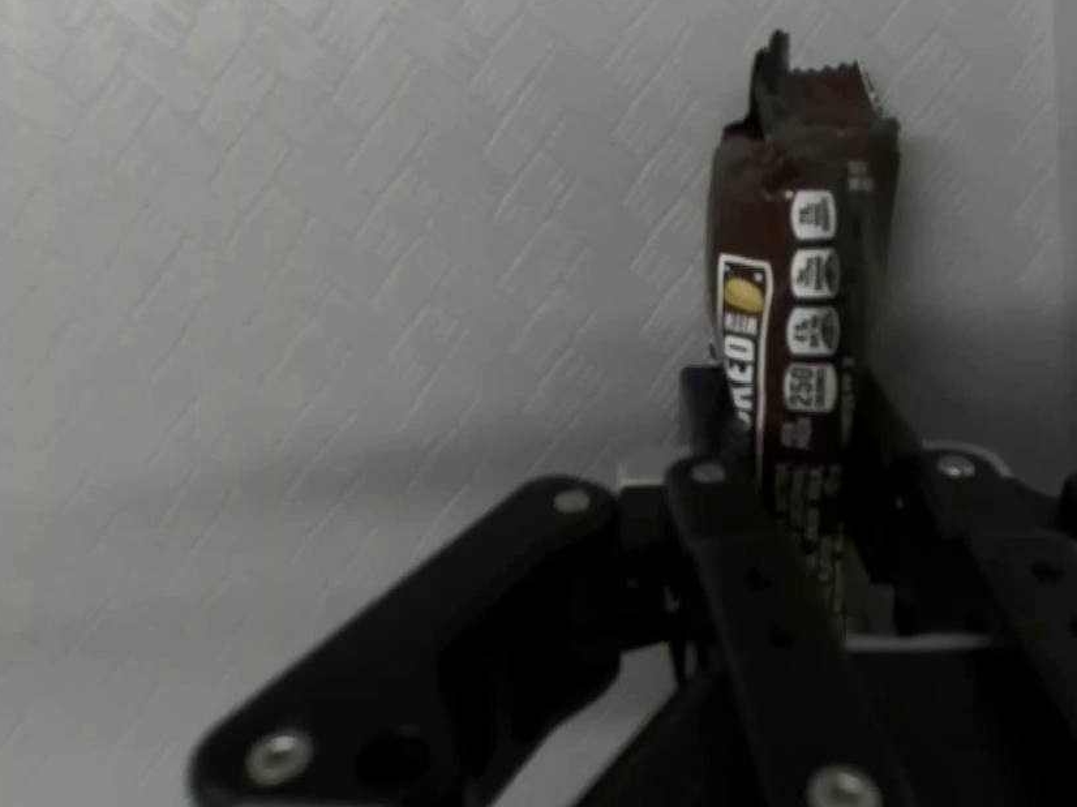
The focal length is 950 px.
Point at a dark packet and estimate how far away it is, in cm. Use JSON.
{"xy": [809, 153], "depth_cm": 13.3}
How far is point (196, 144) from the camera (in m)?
0.162
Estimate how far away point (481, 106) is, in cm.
16.3
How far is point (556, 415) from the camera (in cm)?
17.4
